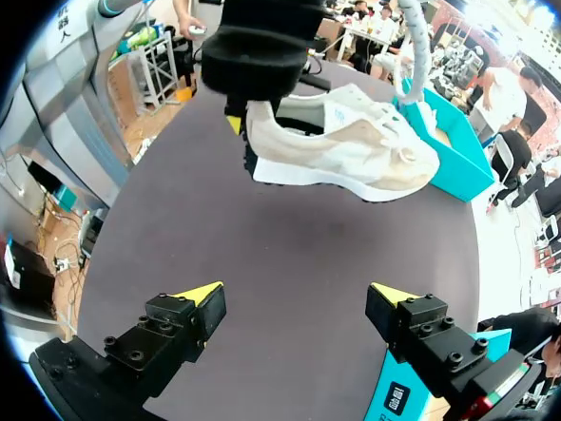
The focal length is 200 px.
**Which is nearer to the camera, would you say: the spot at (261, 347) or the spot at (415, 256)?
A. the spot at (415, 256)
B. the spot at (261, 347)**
B

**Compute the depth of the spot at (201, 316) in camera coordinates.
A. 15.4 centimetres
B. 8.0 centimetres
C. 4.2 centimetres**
B

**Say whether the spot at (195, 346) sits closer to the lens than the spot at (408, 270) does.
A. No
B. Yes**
B

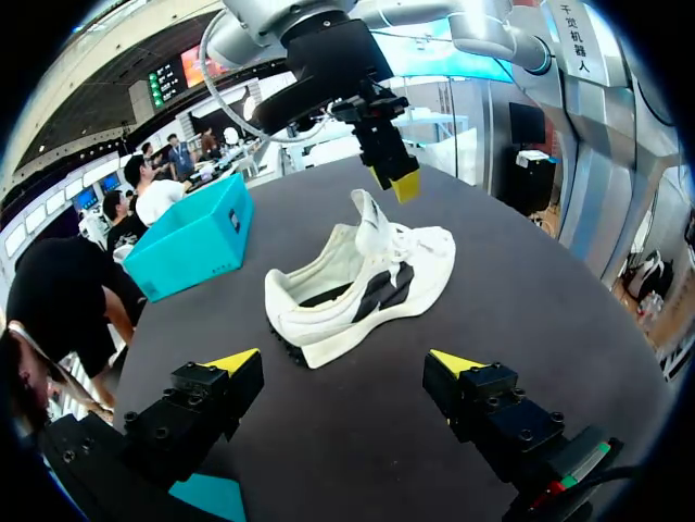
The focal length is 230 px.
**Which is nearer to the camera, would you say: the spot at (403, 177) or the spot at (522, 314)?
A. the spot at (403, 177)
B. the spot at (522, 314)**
A

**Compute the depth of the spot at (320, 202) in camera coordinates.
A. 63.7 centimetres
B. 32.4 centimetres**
A

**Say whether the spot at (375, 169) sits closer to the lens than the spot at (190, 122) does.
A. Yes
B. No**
A

